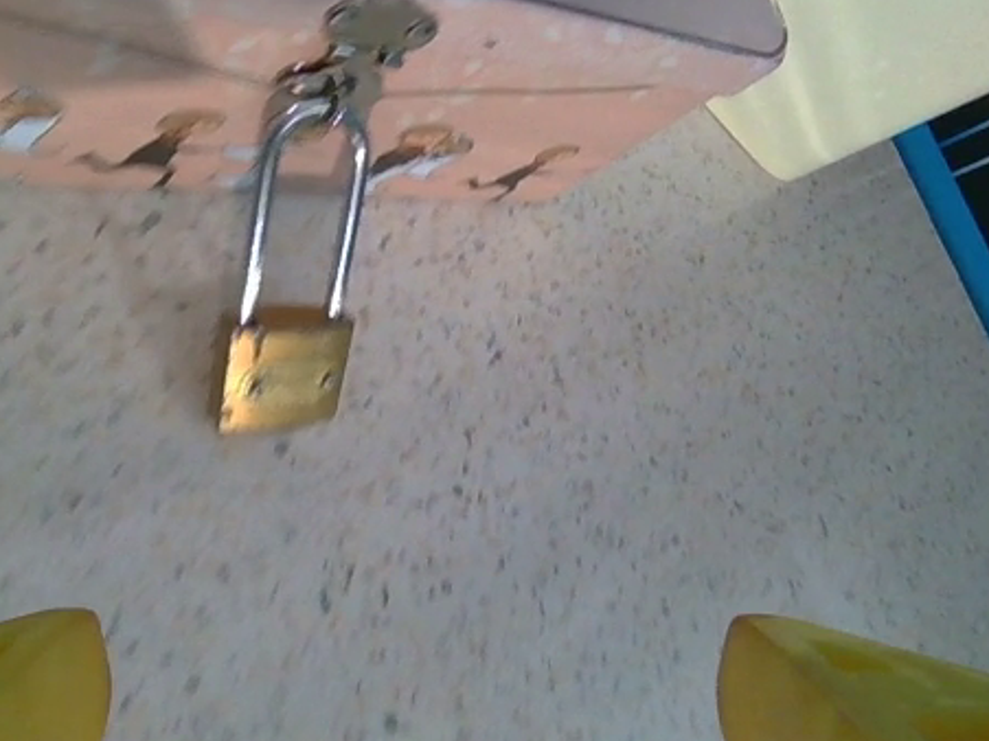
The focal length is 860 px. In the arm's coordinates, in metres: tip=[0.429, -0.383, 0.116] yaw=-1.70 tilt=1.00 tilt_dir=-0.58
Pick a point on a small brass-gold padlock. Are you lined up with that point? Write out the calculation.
Small brass-gold padlock: at (283, 371)
Where the gripper would land, going straight down: (136, 674)
Error right in the image ≈ 0.019 m
Error up in the image ≈ 0.062 m
Image right, in the arm's axes = (cos(yaw), sin(yaw)) = (cos(-1.70), sin(-1.70)) = (-0.129, -0.992)
Image up, in the arm's axes = (-sin(yaw), cos(yaw)) = (0.992, -0.129)
Move = error right * image right + error up * image up = 0.019 * (-0.129, -0.992) + 0.062 * (0.992, -0.129) = (0.059, -0.027) m
Target = tip + move = (0.429, -0.383) + (0.059, -0.027) = (0.488, -0.410) m
Length of the move = sqrt(0.059^2 + (-0.027)^2) = 0.065 m
Lined up (within 0.02 m)? 0.065 >= 0.02, so no
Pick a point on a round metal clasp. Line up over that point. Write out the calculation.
Round metal clasp: at (378, 31)
Where the gripper would land, going straight down: (136, 674)
Error right in the image ≈ 0.006 m
Error up in the image ≈ 0.106 m
Image right, in the arm's axes = (cos(yaw), sin(yaw)) = (cos(-1.70), sin(-1.70)) = (-0.129, -0.992)
Image up, in the arm's axes = (-sin(yaw), cos(yaw)) = (0.992, -0.129)
Move = error right * image right + error up * image up = 0.006 * (-0.129, -0.992) + 0.106 * (0.992, -0.129) = (0.104, -0.020) m
Target = tip + move = (0.429, -0.383) + (0.104, -0.020) = (0.533, -0.403) m
Length of the move = sqrt(0.104^2 + (-0.020)^2) = 0.106 m
Lined up already (within 0.02 m)? 0.106 >= 0.02, so no
